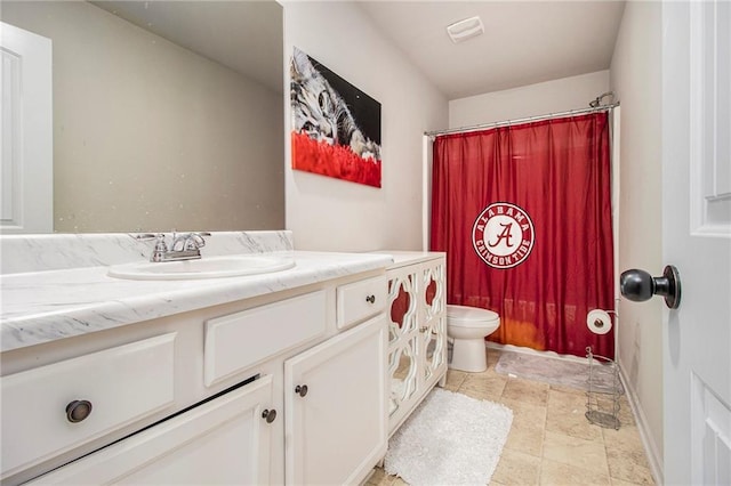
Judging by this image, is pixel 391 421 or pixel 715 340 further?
pixel 391 421

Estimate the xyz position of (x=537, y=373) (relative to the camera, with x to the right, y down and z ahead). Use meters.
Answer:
(1.16, 0.88, 2.25)

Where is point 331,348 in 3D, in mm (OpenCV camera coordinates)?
(-98, 307, 972)

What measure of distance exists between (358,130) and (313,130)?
0.39 metres

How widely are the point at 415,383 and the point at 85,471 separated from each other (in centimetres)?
142

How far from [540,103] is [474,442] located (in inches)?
112

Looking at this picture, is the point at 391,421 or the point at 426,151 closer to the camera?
the point at 391,421

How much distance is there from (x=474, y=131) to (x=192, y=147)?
7.24 ft

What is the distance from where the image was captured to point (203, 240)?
1164 mm

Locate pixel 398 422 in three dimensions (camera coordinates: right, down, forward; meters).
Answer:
(0.15, 0.82, 1.52)

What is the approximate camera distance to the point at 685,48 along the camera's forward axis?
44cm

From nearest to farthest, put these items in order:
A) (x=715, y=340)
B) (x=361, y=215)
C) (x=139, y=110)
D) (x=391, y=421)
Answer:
(x=715, y=340) → (x=139, y=110) → (x=391, y=421) → (x=361, y=215)

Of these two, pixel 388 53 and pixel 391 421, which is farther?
pixel 388 53

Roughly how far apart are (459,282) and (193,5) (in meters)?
2.41

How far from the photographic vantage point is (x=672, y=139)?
1.62 ft

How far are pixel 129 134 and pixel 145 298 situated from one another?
29.1 inches

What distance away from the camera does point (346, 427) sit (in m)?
1.05

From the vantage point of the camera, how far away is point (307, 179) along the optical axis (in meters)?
1.67

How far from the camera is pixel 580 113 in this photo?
2.34 meters

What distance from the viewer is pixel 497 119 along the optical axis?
3207 mm

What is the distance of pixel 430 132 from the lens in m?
2.85

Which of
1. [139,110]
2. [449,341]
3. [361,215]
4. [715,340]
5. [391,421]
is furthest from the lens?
[449,341]

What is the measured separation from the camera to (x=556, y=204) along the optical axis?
2.44 m
